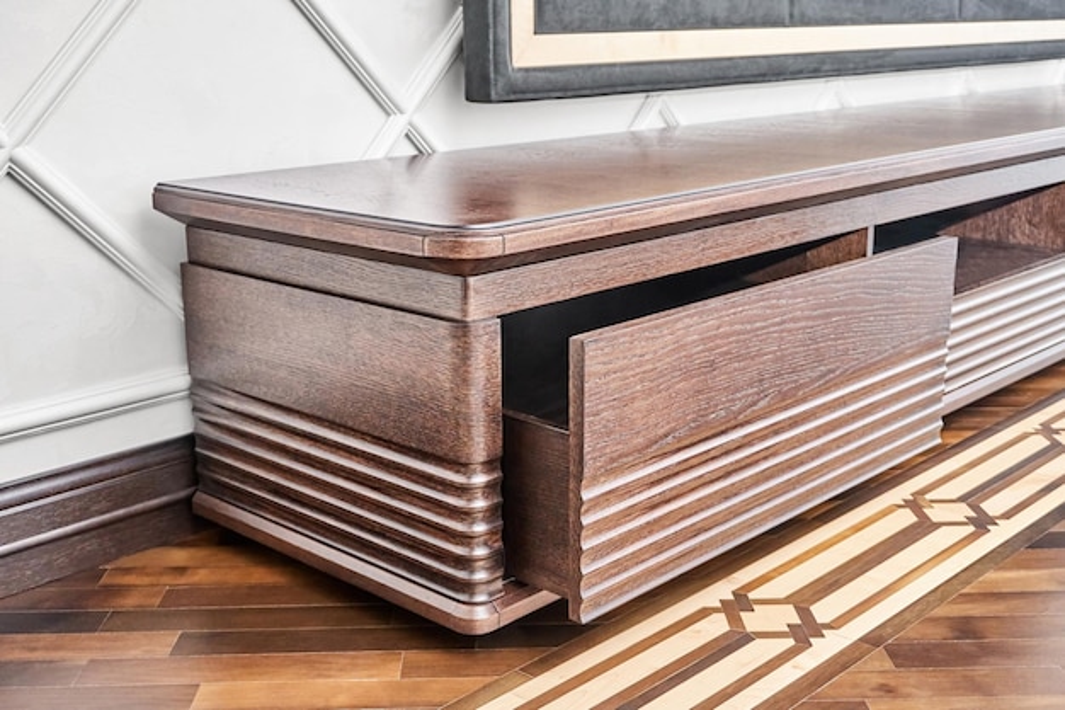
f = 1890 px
Checking: how far is the cabinet side panel seen at (x=349, y=361) from the floorboard plank seen at (x=244, y=668)?
[A] 0.36 m [B] 0.08 m [C] 0.17 m
A
Checking: how far is pixel (x=757, y=305) from my camera right now?
[A] 3.64 m [B] 0.85 m [C] 1.38 m [D] 2.24 m
D
how far away is pixel (x=28, y=429) from pixel (x=757, y=305)
[A] 0.89 m [B] 1.92 m [C] 4.12 m [D] 8.85 m
A
Next, the distance between pixel (x=626, y=348) and pixel (x=325, y=390).
[A] 0.09 m [B] 0.19 m [C] 0.38 m
C
depth from camera for the cabinet side panel seen at (x=349, y=361)
[A] 0.53 m [B] 0.26 m [C] 2.17 m [D] 1.07 m
C
